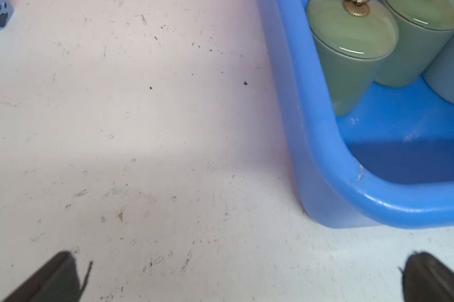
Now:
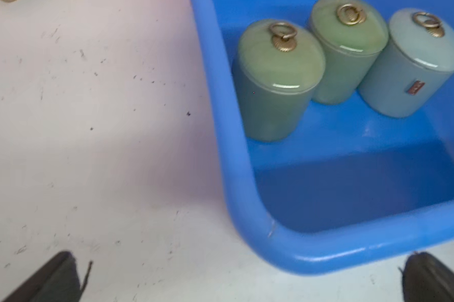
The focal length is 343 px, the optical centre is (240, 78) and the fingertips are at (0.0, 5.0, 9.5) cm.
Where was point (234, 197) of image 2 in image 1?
[316, 140]
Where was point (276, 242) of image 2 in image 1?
[365, 187]
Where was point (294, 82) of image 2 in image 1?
[365, 49]
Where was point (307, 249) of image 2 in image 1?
[400, 200]
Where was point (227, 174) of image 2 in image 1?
[307, 120]
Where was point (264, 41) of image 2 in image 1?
[335, 7]
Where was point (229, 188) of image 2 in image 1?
[310, 132]
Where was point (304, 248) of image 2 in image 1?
[397, 198]
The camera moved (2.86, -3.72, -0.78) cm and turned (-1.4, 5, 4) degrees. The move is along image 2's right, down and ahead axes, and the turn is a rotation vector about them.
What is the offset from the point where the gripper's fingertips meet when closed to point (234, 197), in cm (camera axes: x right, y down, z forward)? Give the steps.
In image 1: (316, 140)
Lens distortion: small
Without the rotation = (316, 140) rotated by (1.4, -5, -4) degrees = (289, 126)
Shift in y = 126 - 197 = -71 px
Pixels from centre = 126 - 78 = 48 px
Depth = (focal length × move down - pixels from centre × move ahead) / shift = (343 × (-3.72) - 48 × (-0.78)) / (-71) = (-1275.96 - (-37.44)) / (-71) = -1238.52 / (-71) = 17.4 cm
Right of the camera ≈ -0.3 cm
Down from the camera ≈ 5.7 cm
From the fingertips = (right, down, depth) - fingertips = (-0.3, 5.7, 17.4) - (0.0, 5.0, 9.5) = (-0.3, 0.7, 7.9) cm
Is that point where the fingertips would close? no
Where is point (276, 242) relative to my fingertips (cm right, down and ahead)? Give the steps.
In image 1: (365, 187)
Lens distortion: small
Without the rotation = (365, 187) rotated by (1.4, -5, -4) degrees = (338, 167)
Shift in y = 167 - 242 = -75 px
Pixels from centre = 167 - 78 = 89 px
Depth = (focal length × move down - pixels from centre × move ahead) / shift = (343 × (-3.72) - 89 × (-0.78)) / (-75) = (-1275.96 - (-69.42)) / (-75) = -1206.54 / (-75) = 16.1 cm
Right of the camera ≈ 1.7 cm
Down from the camera ≈ 7.2 cm
From the fingertips = (right, down, depth) - fingertips = (1.7, 7.2, 16.1) - (0.0, 5.0, 9.5) = (1.7, 2.2, 6.6) cm
Is that point where the fingertips would close? no
